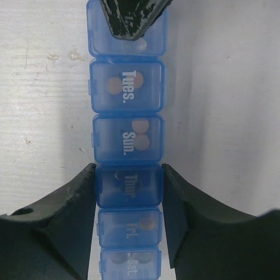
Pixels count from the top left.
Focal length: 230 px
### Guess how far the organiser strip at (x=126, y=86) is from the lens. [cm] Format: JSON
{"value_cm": 11.7}

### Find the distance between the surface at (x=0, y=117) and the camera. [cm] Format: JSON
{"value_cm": 13.8}

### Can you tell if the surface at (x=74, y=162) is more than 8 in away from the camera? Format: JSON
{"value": false}

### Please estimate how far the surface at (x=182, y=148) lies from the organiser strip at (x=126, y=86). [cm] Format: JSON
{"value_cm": 6.0}

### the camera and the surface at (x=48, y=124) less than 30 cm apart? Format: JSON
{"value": true}

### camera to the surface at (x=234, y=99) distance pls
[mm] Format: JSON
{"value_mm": 147}

